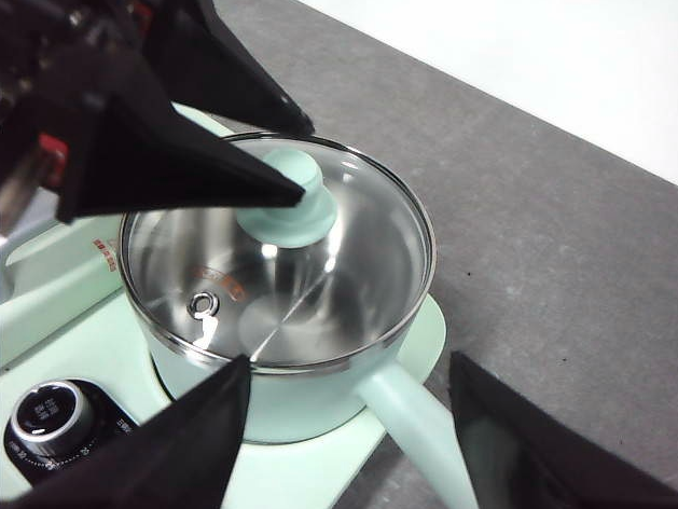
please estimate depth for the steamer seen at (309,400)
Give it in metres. 0.227
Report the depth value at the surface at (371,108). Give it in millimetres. 593
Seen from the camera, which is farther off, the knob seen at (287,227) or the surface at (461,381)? knob seen at (287,227)
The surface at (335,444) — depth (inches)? 10.7
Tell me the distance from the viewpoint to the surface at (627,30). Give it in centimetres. 51.2
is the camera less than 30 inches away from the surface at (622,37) Yes.
